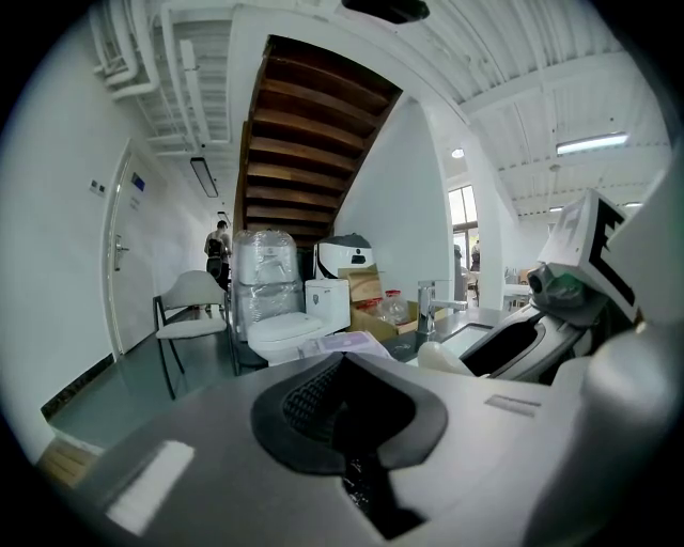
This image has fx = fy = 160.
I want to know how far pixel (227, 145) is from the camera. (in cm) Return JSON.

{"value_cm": 166}

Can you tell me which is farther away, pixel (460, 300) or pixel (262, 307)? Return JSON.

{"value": "pixel (460, 300)"}

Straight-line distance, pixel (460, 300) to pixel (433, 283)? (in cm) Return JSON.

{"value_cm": 165}

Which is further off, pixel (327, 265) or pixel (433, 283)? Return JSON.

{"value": "pixel (327, 265)"}

